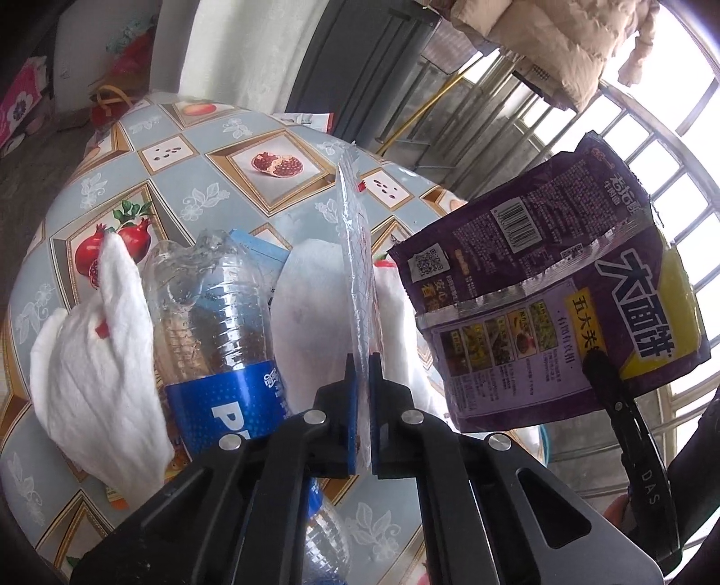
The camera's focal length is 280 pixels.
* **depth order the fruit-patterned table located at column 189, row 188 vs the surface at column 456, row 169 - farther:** the surface at column 456, row 169
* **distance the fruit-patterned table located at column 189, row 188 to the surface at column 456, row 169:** 57 in
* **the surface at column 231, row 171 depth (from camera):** 10 in
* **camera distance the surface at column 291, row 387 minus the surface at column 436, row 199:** -9 in
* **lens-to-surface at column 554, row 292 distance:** 6 in
